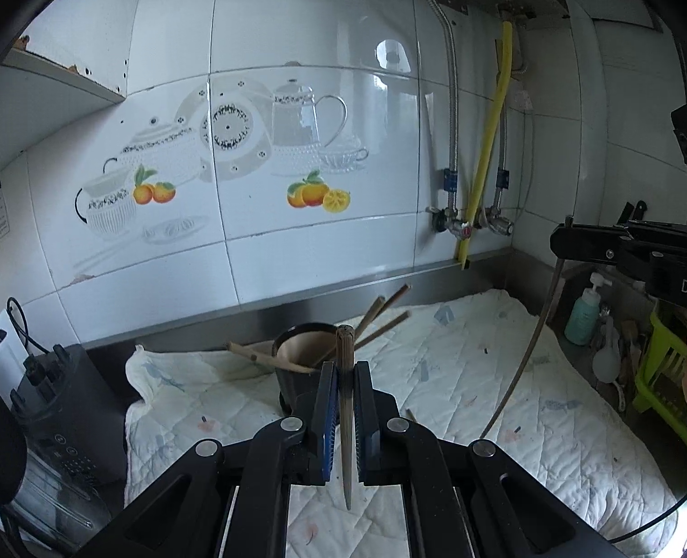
### How far does pixel <184, 237> lie from the point of view of this shot, in inches?
13.8in

### How far does pixel <550, 212> lie from the point of view of this shot, in inches?
19.8in

### How far does pixel <166, 266> lie from the point of view of this shot, in inches?
13.9in

### How far does pixel <323, 144> lie from the point of view of this shot, in inches?
14.7in

### How far does pixel <308, 303> lie from the point of view of this shot, in inches?
17.6in

### How far does pixel <277, 464> lie from the point of view of this shot, in inches?
2.3in

